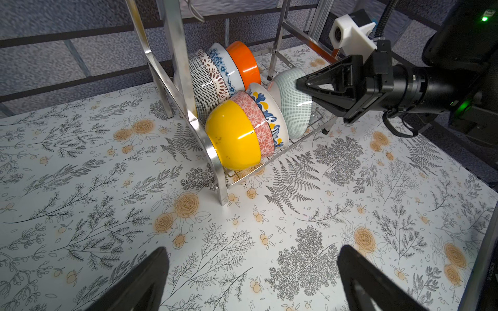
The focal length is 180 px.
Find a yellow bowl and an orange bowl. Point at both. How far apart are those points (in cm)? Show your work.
Yellow bowl: at (230, 132), depth ≈ 24.0 cm
Orange bowl: at (241, 54), depth ≈ 31.8 cm
Difference in the image plane ≈ 14.2 cm
Depth difference = 31.8 - 24.0 = 7.8 cm
Straight-line distance = √(difference in the image plane² + depth difference²) = √(14.2² + 7.8²) = 16.2 cm
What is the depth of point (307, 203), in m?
0.34
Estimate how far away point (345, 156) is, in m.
0.42
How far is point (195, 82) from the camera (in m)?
0.28
